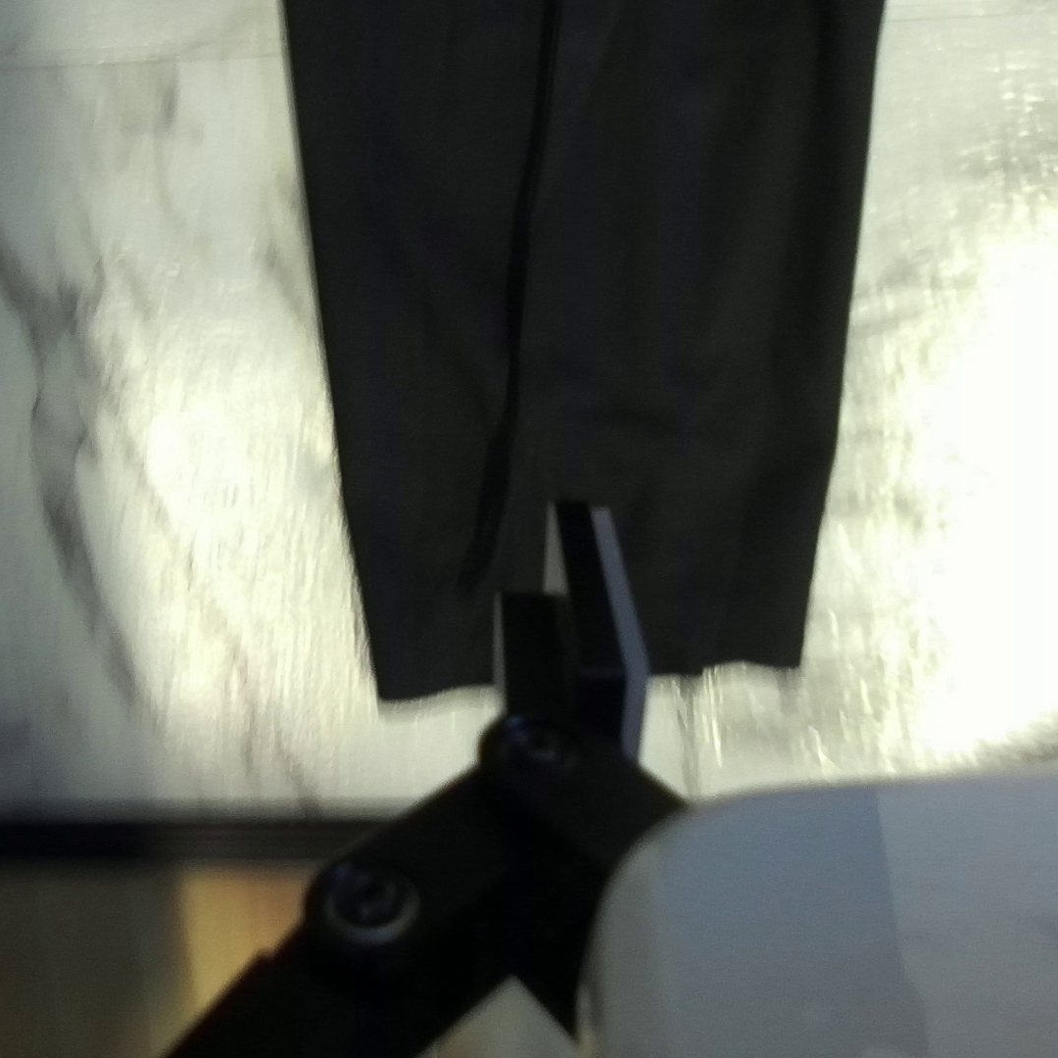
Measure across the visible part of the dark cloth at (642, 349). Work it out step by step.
Physical size ≈ 19.9 cm
Endpoints: (325, 349), (842, 349)
Apparent size = 842 − 325 = 517 px
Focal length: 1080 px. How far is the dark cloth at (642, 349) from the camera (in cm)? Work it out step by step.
Depth = focal length × physical size / apparent size = 1080 × 19.9 / 517 = 41.6 cm
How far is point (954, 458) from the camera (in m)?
0.424
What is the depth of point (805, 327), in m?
0.410
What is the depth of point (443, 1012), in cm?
10.3
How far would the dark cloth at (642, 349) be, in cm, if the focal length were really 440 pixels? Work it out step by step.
Depth = focal length × physical size / apparent size = 440 × 19.9 / 517 = 16.9 cm
